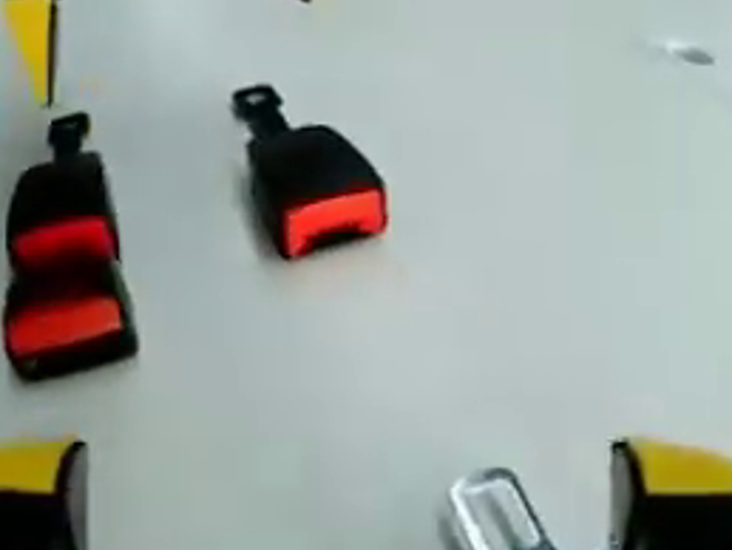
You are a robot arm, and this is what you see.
(1) By how much does the camera's distance to the spot at column 163, row 250 exceed its distance to the spot at column 49, row 273, in cm? Just the number.
Solution: 4.8
(2) By how much does the camera's distance to the spot at column 1, row 185 exceed its distance to the spot at column 563, row 531, in cm? Just the number.
Solution: 12.1
(3) By how much does the camera's distance to the spot at column 625, row 140 exceed its distance to the spot at column 41, row 26, in cm? Just the number.
Solution: 11.8
